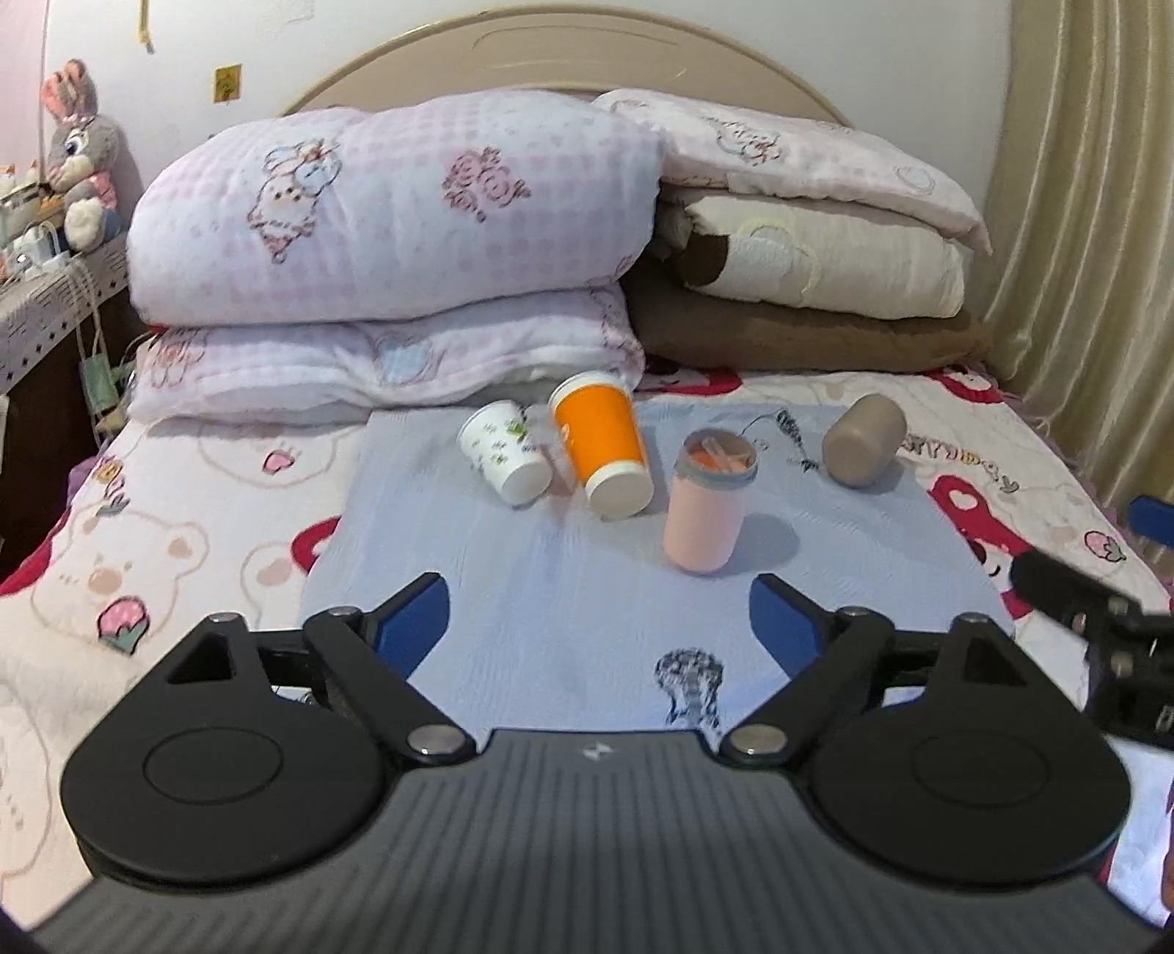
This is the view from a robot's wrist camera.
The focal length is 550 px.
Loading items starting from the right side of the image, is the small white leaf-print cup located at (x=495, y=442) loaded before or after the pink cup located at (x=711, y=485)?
after
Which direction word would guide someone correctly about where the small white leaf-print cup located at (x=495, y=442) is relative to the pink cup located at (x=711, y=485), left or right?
left
